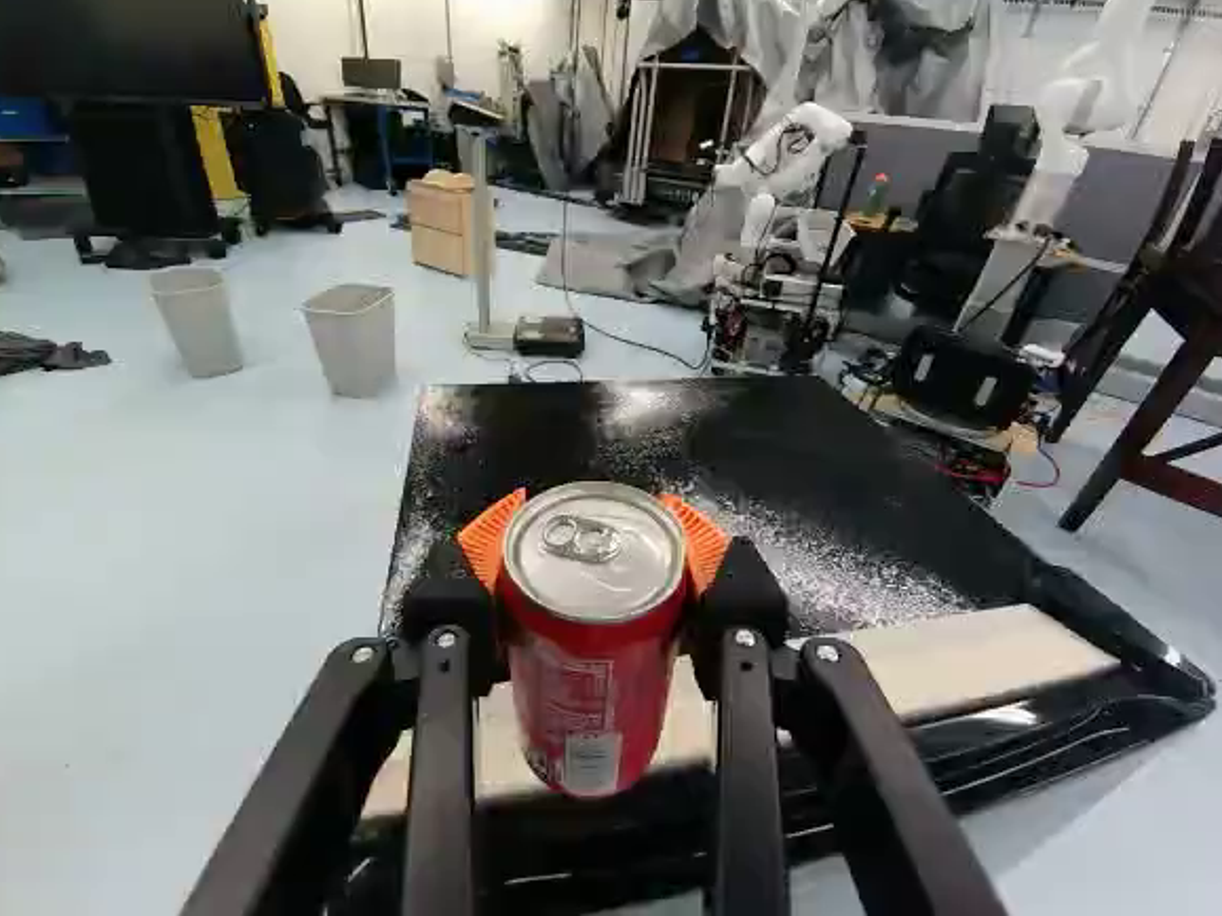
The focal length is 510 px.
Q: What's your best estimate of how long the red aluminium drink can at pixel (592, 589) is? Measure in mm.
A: 109 mm.
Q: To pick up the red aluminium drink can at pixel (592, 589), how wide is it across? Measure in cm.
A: 4.7 cm.
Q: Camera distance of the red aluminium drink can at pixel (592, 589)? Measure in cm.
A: 13.7 cm.
